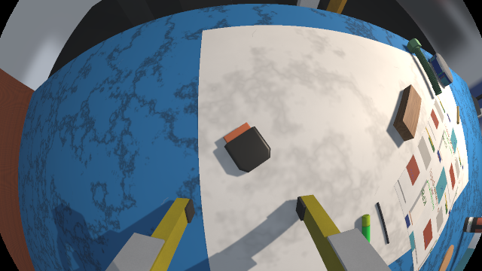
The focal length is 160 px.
To center the block located at [408, 114] on the tool axis, the gripper moves eight inches to the right and three inches up.
Seen from the gripper's frame, the fingertips reach the driver bit located at [382, 222] by moving six inches to the right, one inch down and one inch back.
I can touch the plug located at [247, 147] with my fingertips by moving zero inches to the right, two inches up and one inch forward.
Of the two candidates, the spot at [355, 125] and the spot at [202, 180], the one nearest the TCP is the spot at [202, 180].
Judging by the wrist camera, the tool tip reaches alignment with the spot at [293, 187] by moving up.
To line up with the spot at [293, 187], the gripper must shift right.
